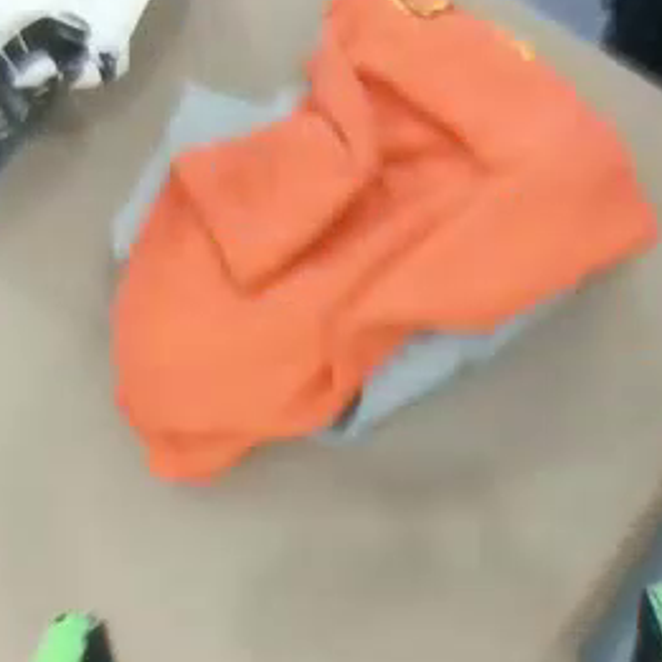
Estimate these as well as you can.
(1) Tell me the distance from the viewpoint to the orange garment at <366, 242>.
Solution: 0.459 m
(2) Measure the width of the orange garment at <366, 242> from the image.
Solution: 0.165 m
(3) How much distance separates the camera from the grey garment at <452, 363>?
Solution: 0.484 m
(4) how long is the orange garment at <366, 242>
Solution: 0.282 m
